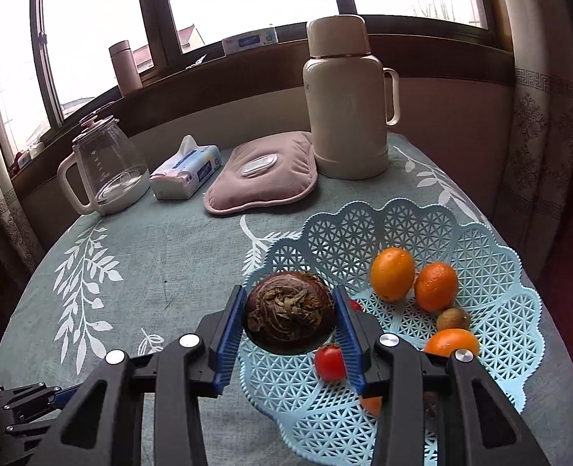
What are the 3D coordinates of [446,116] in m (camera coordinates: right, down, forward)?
(0.443, -0.320, 0.552)

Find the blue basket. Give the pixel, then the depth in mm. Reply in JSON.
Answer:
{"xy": [406, 222], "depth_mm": 218}

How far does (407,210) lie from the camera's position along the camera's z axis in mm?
216

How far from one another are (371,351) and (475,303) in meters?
0.154

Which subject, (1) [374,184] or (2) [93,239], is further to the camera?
(2) [93,239]

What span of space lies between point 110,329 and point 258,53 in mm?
589

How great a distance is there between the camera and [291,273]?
0.388 ft

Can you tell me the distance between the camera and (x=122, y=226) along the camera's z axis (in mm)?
396

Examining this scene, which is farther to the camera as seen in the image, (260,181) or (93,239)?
(93,239)

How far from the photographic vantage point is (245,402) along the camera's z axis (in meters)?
0.160

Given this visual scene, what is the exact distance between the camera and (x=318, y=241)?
22.4 cm

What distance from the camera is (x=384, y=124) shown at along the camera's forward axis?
33.9cm

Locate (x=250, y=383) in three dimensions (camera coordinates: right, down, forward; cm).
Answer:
(-2.0, 8.3, 12.3)

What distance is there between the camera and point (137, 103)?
0.527 m

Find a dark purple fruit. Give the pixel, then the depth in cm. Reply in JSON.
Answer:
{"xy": [290, 316], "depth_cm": 10.1}

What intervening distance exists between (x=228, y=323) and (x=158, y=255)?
271 mm

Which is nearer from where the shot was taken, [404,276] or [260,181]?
[404,276]

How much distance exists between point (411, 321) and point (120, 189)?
0.550m

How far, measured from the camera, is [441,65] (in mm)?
466
